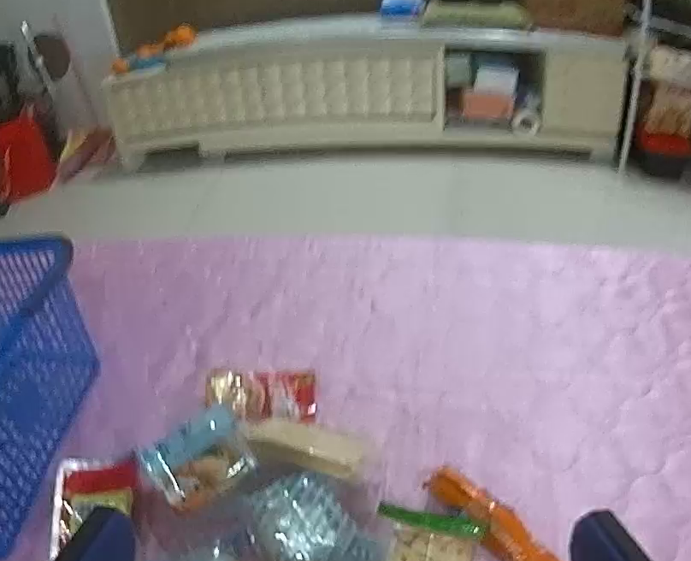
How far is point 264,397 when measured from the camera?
15.39 inches

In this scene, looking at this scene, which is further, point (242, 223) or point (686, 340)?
point (242, 223)

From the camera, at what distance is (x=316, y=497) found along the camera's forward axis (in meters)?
0.281

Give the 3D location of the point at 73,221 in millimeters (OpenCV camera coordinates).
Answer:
(-900, -224, 1581)

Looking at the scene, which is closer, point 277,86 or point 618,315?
point 618,315

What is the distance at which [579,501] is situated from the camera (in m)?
0.288

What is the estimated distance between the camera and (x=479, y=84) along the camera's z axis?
1.490 metres

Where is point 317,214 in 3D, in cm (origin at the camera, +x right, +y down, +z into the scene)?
(-7.5, -18.0, 141.5)

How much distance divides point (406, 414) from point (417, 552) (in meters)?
0.124

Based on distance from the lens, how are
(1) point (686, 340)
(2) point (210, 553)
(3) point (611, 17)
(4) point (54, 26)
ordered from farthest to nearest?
(4) point (54, 26), (3) point (611, 17), (1) point (686, 340), (2) point (210, 553)

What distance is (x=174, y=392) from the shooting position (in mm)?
408

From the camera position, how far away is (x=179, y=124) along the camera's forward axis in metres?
1.655

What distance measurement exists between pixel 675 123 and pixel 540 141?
46.0cm

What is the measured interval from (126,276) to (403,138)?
1.237 m

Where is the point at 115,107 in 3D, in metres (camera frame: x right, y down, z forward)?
(-0.779, -0.618, 1.616)

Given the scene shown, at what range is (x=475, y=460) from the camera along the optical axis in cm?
32.9

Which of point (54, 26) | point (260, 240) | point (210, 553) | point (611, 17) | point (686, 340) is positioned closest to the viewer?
point (210, 553)

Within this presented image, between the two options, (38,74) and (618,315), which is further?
(38,74)

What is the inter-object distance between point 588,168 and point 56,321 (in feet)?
5.227

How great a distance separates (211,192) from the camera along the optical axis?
1.569 meters

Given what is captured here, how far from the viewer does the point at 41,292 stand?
329mm

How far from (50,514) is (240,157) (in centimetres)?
154.5

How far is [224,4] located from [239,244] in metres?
1.531
